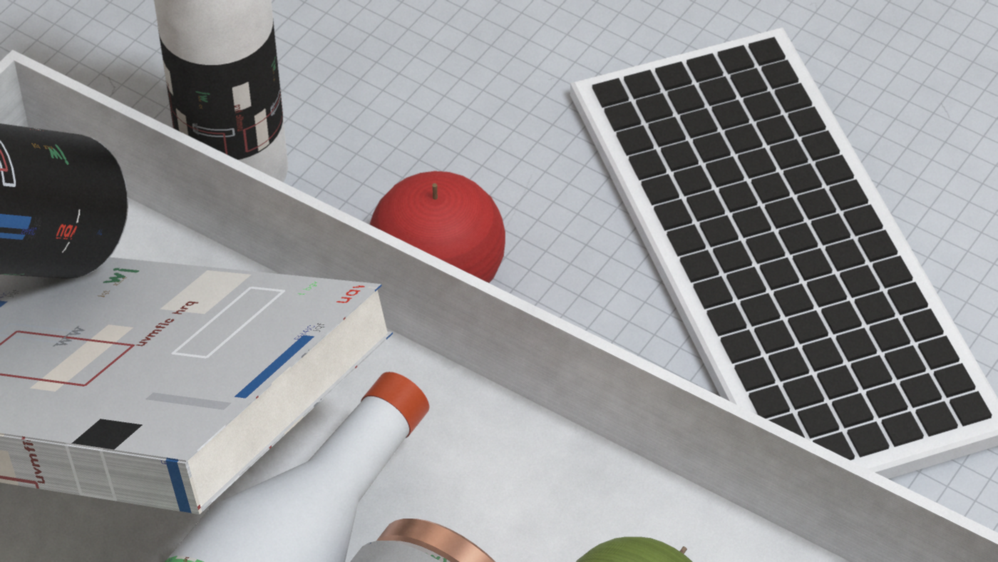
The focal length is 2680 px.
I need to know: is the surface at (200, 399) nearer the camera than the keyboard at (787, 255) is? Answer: yes
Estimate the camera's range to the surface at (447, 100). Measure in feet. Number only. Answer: 5.0
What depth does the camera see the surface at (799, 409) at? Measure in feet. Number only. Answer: 4.5
